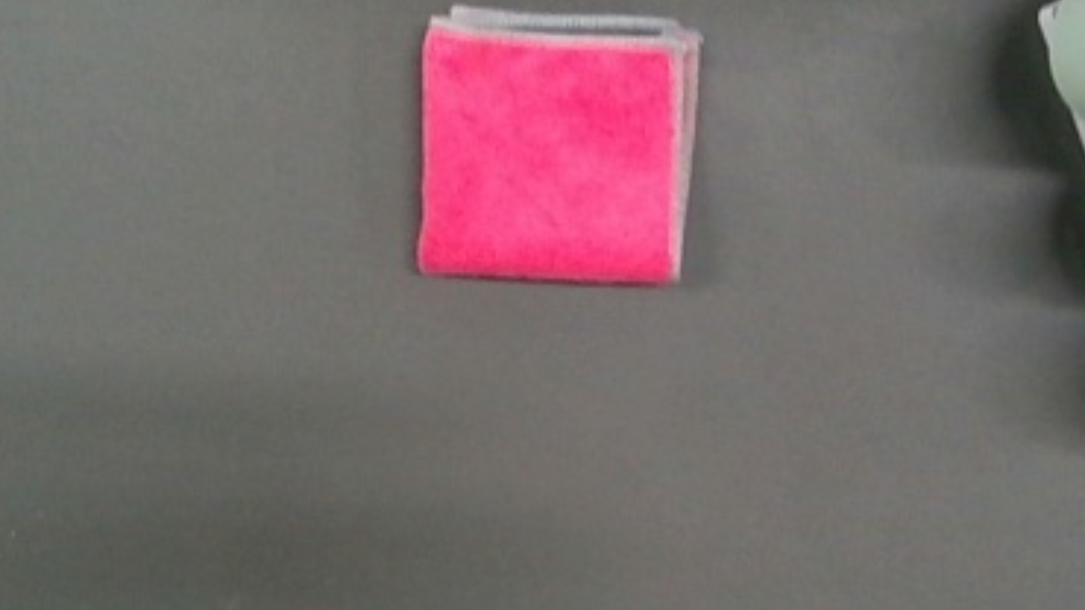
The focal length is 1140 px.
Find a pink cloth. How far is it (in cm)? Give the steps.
Location: (552, 115)
Endpoints: (424, 140), (690, 155)
Size in pixels = √((690 - 424)² + (155 - 140)²) = 266 px
True size ≈ 12.1 cm
Depth = focal length · true size / size in pixels = 1140 · 12.1 / 266 = 51.9 cm
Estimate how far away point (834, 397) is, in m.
0.555
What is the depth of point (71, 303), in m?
0.541
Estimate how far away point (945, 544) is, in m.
0.568
